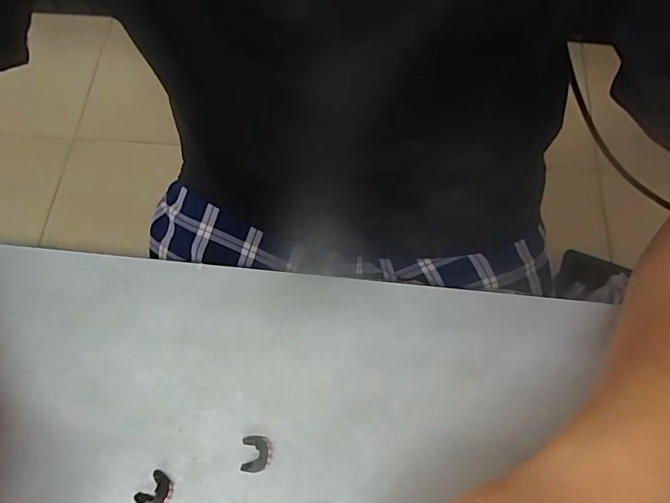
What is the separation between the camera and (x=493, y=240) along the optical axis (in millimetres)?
440

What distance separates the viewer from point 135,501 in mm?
198

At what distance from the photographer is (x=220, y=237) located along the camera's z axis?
445mm

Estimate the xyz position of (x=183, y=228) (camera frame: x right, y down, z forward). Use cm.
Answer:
(-15.4, -2.3, 45.8)

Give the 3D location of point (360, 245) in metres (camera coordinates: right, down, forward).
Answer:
(0.025, -0.005, 0.461)

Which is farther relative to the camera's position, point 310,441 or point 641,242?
point 641,242

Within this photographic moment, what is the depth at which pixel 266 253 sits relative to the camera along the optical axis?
45.4cm

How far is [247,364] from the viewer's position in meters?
0.224

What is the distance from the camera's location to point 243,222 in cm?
44.6

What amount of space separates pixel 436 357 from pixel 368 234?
24.1 centimetres

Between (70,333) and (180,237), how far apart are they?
23.1 cm

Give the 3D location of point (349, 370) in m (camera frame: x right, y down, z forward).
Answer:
(0.007, 0.060, 0.222)

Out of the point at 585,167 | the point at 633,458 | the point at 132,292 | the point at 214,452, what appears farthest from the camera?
the point at 585,167

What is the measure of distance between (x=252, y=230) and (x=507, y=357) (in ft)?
0.948

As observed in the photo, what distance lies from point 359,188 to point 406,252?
0.084 m

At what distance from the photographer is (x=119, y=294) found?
239 millimetres

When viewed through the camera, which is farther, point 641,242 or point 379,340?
point 641,242

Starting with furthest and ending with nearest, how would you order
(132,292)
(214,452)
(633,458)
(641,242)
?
(641,242) > (132,292) > (214,452) > (633,458)

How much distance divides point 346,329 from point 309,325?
0.019 metres

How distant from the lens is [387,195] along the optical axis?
0.429m

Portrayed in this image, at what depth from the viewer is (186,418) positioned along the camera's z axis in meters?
0.213

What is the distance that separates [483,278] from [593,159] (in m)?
0.889
